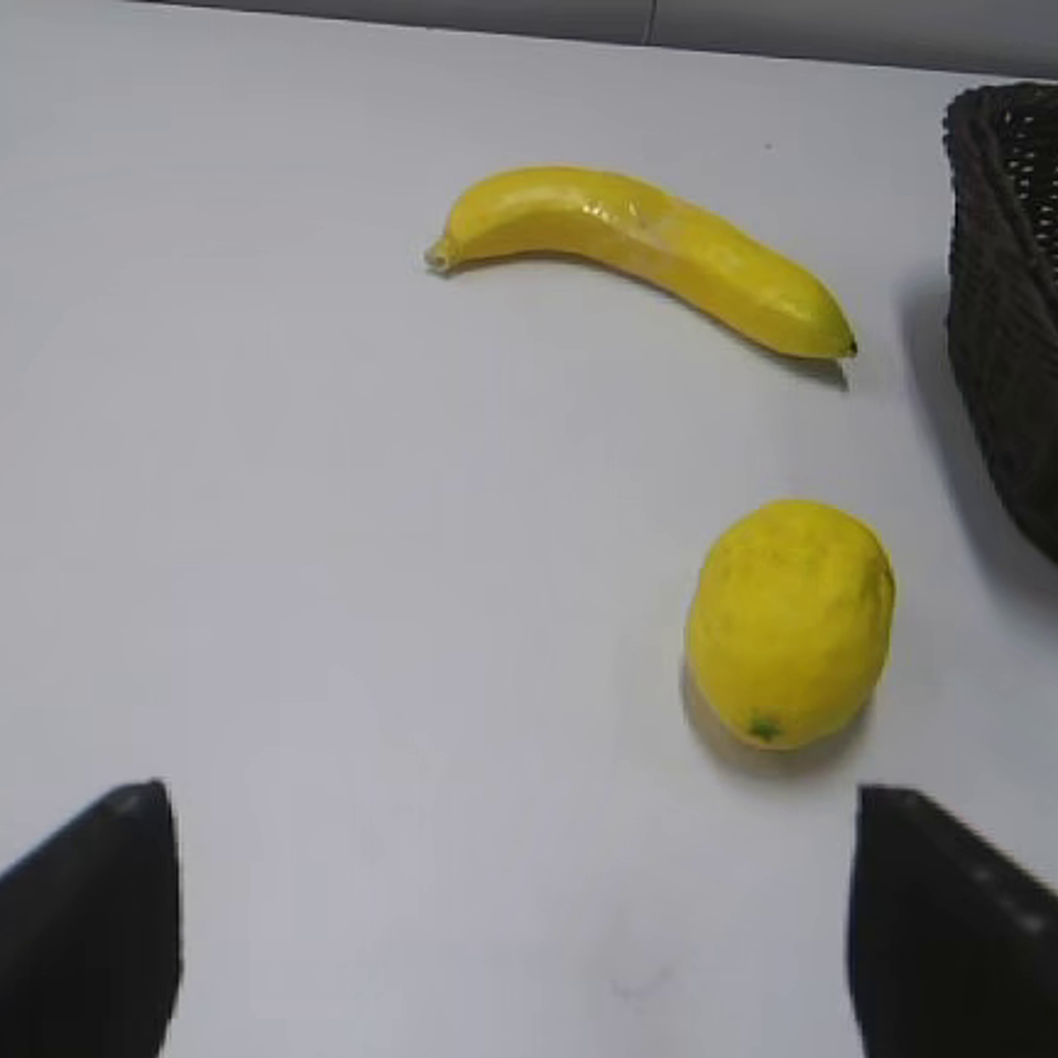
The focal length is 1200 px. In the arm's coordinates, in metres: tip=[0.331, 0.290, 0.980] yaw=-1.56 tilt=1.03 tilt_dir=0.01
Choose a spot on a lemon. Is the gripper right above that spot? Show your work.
Lemon: at (792, 618)
Spot straight below the gripper: below the image
Gap right in the image ≈ 0.091 m
Gap up in the image ≈ 0.158 m
Image right, in the arm's axes = (cos(yaw), sin(yaw)) = (cos(-1.56), sin(-1.56)) = (0.011, -1.000)
Image up, in the arm's axes = (-sin(yaw), cos(yaw)) = (1.000, 0.011)
Move = gap right × image right + gap up × image up = 0.091 × (0.011, -1.000) + 0.158 × (1.000, 0.011) = (0.159, -0.089) m
Target = tip + move = (0.331, 0.290) + (0.159, -0.089) = (0.490, 0.201) m
Distance to move = √(0.159² + (-0.089)²) = 0.182 m
Lined up (within 0.02 m)? 0.182 ≥ 0.02, so no
